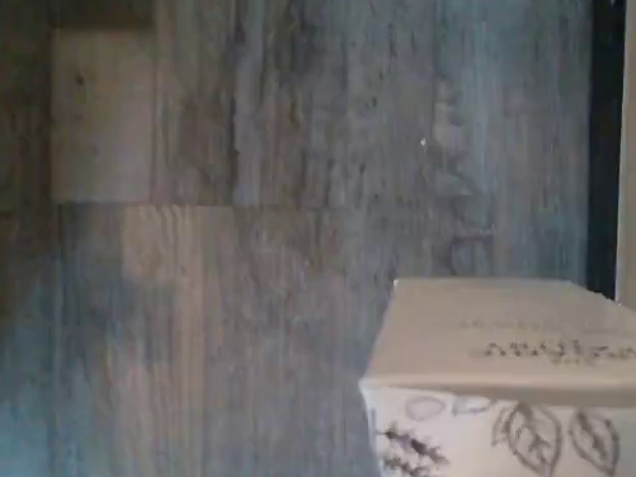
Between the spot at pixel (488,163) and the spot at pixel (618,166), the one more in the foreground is the spot at pixel (618,166).
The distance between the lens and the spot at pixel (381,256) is 18.6 inches.
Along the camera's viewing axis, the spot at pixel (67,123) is 19.3 inches out.
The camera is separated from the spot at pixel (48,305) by 19.4 inches.
